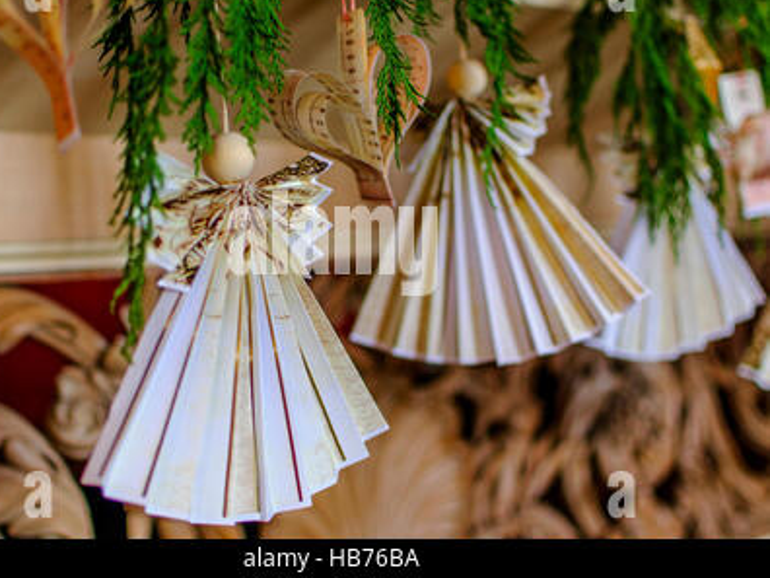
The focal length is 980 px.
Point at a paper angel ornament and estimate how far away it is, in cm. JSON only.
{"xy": [236, 361], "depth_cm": 29.8}
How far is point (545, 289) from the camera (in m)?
0.38
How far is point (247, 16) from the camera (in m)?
0.28
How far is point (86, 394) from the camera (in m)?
0.40
